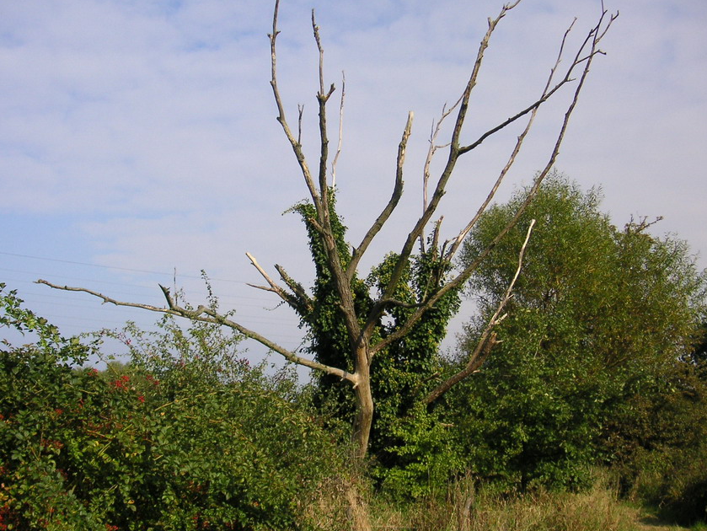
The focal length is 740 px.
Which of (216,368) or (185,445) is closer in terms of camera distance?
(185,445)

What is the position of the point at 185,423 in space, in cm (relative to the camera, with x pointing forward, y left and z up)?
(516, 118, -111)

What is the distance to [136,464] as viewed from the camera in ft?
15.5

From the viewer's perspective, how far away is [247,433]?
6.04 m

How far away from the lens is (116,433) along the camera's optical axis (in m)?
4.54

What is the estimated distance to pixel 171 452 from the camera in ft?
15.4

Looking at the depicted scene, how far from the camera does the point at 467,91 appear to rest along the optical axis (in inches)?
460

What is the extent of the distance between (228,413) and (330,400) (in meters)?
5.11

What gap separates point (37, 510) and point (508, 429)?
431 inches

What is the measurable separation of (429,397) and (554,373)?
2453 millimetres

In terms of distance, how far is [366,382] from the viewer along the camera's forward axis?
12437mm

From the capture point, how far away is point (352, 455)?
941cm

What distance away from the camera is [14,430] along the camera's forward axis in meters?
4.30

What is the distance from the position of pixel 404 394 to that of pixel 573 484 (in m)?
3.51

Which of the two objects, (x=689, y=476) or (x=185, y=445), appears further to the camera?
(x=689, y=476)

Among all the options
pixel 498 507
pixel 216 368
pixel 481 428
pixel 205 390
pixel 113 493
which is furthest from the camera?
pixel 481 428

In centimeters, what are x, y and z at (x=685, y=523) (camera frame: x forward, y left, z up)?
(1397, -614, -479)

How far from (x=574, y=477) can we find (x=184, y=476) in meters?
10.7

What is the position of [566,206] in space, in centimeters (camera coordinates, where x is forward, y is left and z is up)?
(2570, -732, 204)

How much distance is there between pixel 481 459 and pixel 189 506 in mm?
9374

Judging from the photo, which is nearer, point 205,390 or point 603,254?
point 205,390

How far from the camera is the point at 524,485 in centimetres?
1395

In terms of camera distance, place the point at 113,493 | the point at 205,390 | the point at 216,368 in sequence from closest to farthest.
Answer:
1. the point at 113,493
2. the point at 205,390
3. the point at 216,368
